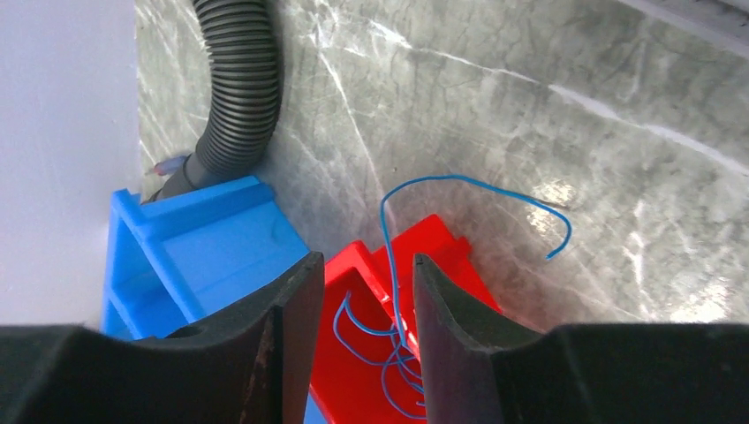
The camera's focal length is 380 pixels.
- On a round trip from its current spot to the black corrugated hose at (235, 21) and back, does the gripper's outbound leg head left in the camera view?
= yes
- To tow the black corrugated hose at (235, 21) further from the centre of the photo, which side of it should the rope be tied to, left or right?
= left
